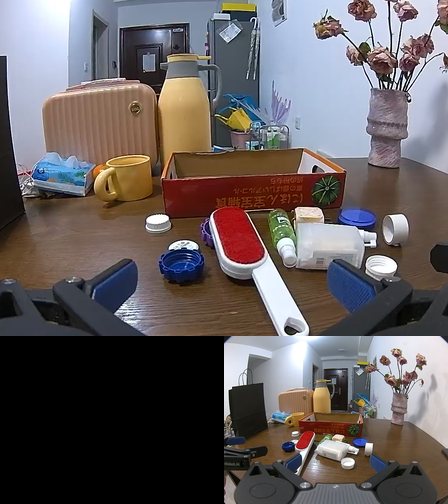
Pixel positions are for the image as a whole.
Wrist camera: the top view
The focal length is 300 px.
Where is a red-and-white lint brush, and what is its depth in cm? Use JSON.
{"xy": [246, 249], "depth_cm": 33.9}
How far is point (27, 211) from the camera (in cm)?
52.4
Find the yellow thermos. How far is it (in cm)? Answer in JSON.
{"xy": [184, 113], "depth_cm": 72.0}
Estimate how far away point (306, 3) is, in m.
1.742
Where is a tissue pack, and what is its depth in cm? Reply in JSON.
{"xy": [61, 173], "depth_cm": 58.3}
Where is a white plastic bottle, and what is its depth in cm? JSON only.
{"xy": [328, 245], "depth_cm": 33.8}
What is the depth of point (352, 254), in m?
0.332
